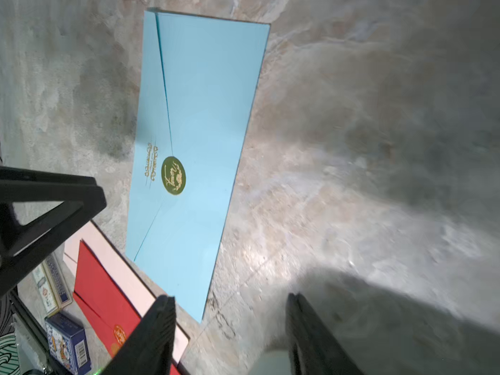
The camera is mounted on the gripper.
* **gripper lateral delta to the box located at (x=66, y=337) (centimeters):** 22.7 left
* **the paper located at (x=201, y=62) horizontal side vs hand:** left
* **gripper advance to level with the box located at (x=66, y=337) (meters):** 0.139
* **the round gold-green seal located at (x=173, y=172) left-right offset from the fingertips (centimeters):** 4.5 left
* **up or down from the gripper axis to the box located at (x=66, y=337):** down
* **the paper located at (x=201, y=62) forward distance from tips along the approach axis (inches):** 4.7
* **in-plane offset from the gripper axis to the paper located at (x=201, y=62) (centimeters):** 1.8 left; 7.6 up
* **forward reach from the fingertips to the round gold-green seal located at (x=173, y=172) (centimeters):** 11.4
